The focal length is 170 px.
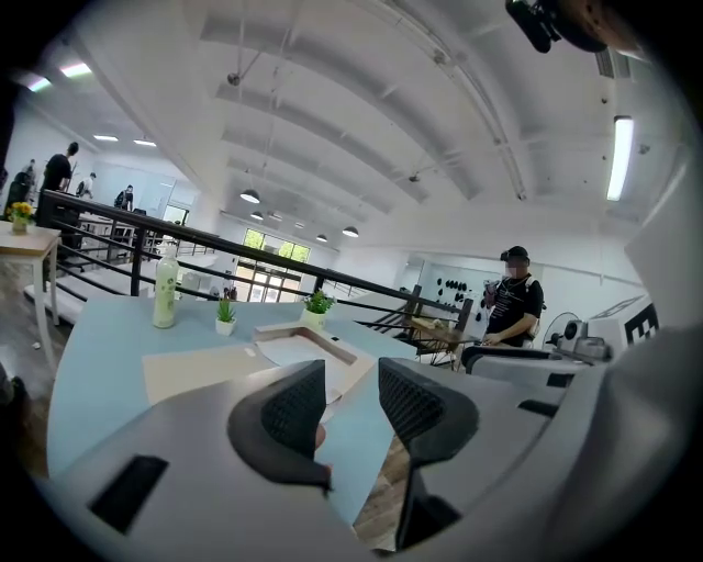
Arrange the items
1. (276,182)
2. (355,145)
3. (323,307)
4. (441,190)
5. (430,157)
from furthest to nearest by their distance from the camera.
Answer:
(276,182) > (441,190) > (355,145) > (430,157) > (323,307)

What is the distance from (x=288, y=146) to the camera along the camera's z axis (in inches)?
134.48

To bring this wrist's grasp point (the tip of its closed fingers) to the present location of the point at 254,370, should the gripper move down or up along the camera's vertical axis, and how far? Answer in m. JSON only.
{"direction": "down", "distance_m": 0.165}

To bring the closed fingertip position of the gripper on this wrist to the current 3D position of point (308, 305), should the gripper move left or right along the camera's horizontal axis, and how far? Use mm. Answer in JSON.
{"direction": "left", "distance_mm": 218}

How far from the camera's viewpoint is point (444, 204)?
3.957m

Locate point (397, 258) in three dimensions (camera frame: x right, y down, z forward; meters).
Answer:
(1.353, -0.695, 5.071)

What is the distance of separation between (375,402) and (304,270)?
1061mm

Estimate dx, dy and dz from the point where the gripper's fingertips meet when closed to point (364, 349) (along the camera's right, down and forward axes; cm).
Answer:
(3.6, 25.0, 58.2)

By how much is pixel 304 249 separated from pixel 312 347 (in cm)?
689.0

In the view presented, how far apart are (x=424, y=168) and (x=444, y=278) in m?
3.755

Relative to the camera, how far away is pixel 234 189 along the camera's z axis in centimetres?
499.3

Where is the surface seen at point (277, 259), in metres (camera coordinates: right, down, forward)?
(-0.554, -0.152, 1.129)

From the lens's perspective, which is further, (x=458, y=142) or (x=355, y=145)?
(x=355, y=145)

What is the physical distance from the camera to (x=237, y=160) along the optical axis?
152.66 inches

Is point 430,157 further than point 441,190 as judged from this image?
No

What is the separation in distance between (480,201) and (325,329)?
14.623 feet

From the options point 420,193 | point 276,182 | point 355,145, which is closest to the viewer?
point 355,145

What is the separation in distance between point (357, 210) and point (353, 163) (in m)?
2.355

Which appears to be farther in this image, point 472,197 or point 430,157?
point 472,197

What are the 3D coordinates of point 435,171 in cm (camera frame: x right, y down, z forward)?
(170.7, -228.7, 289.6)

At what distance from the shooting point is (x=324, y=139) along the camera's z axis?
2879mm

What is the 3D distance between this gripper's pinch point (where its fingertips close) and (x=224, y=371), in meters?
0.378

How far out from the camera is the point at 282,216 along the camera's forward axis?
615.8 cm

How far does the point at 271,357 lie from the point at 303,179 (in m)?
5.648

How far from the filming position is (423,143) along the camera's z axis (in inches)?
87.90

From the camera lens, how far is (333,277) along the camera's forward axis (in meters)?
1.359

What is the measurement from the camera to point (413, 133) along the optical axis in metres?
2.088
